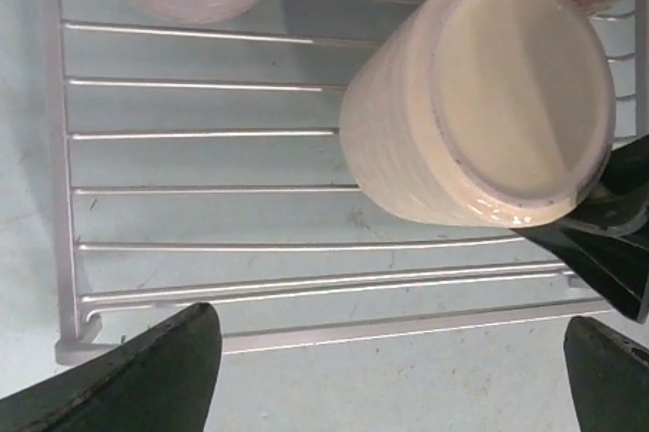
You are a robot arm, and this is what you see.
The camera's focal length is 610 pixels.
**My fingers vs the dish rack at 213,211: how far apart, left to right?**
9.6 cm to the left

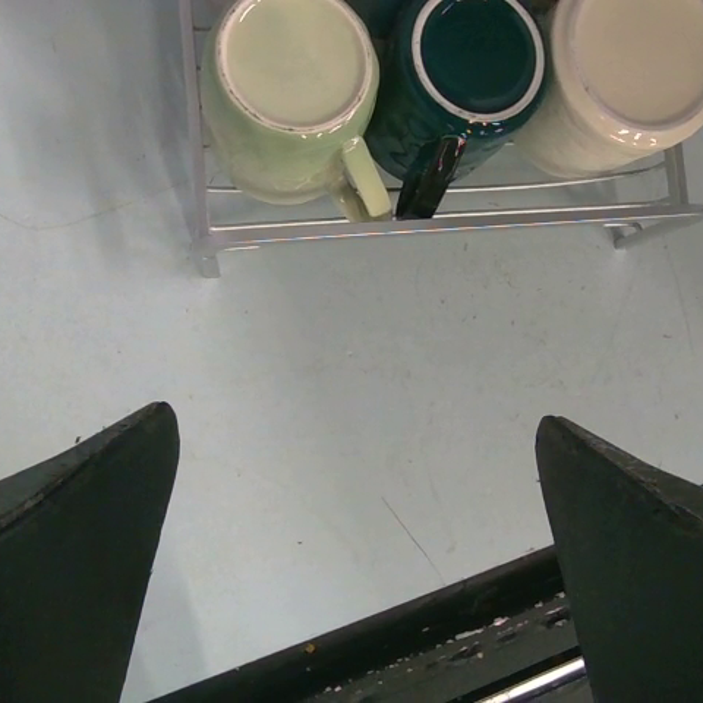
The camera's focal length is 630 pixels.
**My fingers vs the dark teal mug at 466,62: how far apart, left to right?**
5.5 cm to the right

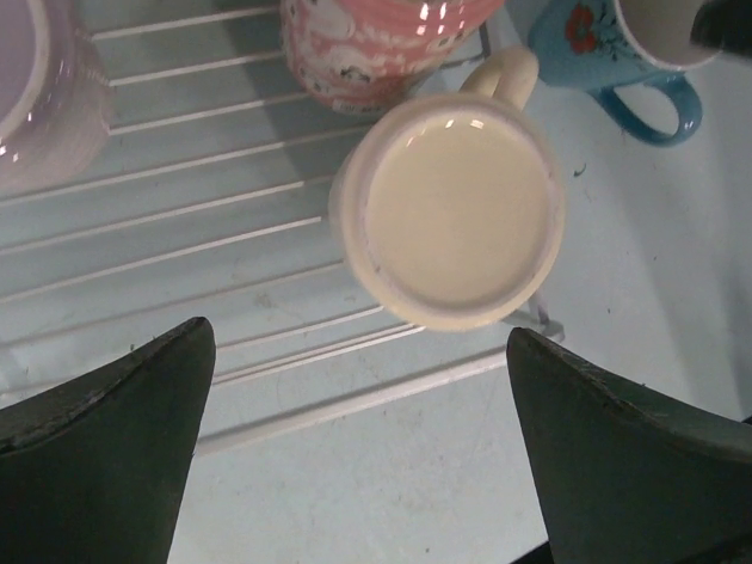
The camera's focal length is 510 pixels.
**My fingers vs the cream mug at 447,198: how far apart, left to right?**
3.7 cm to the right

